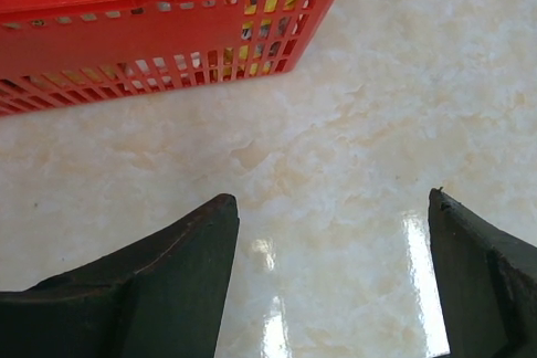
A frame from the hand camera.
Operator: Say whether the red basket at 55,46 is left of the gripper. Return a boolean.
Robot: true
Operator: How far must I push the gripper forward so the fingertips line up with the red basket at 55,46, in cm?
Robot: 18 cm
